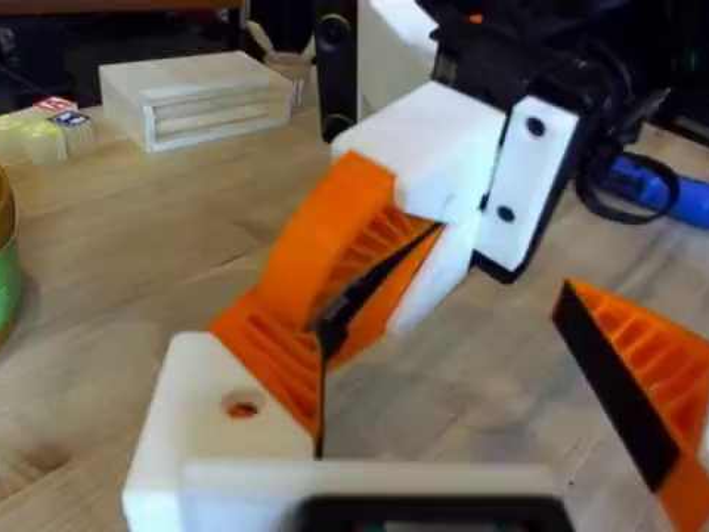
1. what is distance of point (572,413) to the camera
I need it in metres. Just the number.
0.381
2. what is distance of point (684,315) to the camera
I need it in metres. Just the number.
0.496
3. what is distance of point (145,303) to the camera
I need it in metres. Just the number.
0.385
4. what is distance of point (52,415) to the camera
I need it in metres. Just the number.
0.302
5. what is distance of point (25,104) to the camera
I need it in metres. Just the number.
1.389
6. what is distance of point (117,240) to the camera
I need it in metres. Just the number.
0.434
